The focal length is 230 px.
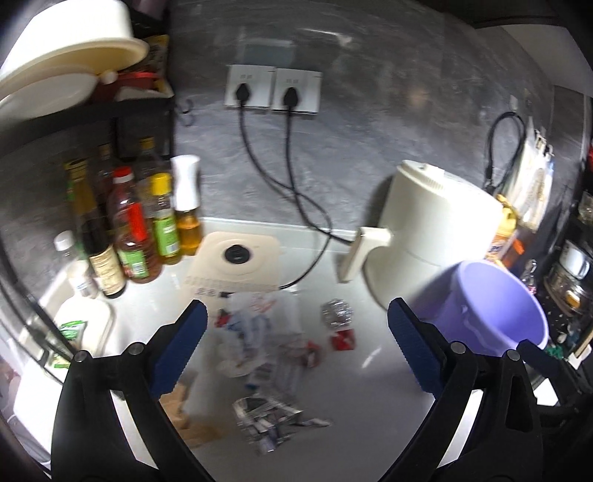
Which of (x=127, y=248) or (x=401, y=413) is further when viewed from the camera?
(x=127, y=248)

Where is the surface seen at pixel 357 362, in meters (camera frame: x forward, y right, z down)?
(0.304, 0.095, 0.190)

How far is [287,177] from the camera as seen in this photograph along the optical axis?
46.7 cm

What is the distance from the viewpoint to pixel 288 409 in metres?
0.200

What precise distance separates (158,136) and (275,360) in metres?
0.465

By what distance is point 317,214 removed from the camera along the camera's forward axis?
1.695 ft

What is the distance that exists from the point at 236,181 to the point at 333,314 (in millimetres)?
329

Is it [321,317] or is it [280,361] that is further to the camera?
[321,317]

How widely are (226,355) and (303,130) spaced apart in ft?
1.358

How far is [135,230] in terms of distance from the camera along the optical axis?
31.9cm

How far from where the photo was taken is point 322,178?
0.472 metres

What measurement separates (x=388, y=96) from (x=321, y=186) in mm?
249

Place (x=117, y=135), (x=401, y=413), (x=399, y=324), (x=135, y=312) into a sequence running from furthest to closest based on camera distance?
(x=117, y=135) > (x=135, y=312) > (x=401, y=413) > (x=399, y=324)

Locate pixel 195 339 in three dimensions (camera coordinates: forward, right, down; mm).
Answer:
(88, -45, 45)

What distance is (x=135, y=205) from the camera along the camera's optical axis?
0.300 meters

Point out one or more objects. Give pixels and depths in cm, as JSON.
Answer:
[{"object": "table", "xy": [371, 389], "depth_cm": 26.2}]

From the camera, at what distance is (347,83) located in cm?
36.3

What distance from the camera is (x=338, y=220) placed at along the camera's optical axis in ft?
1.734
